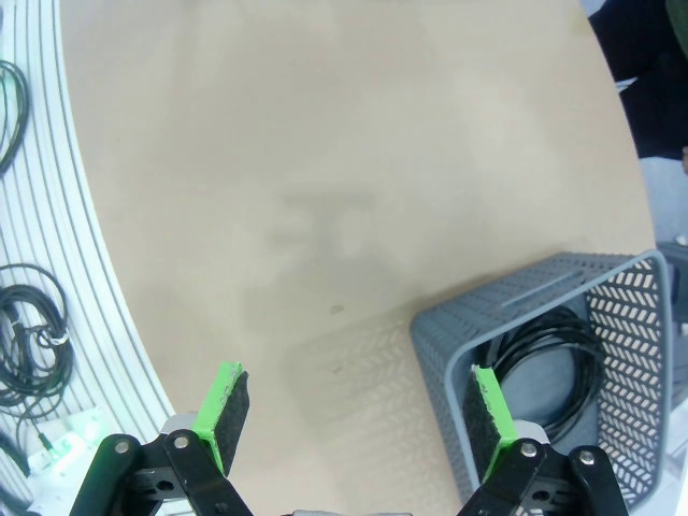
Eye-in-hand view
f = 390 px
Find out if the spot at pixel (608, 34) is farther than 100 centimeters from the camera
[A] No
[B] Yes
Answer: A
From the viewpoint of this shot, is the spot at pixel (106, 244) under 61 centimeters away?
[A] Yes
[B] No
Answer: A
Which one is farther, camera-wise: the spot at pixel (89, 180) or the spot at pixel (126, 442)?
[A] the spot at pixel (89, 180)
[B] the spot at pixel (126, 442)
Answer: A
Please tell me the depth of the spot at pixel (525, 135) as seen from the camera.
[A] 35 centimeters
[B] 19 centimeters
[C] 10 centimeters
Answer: A
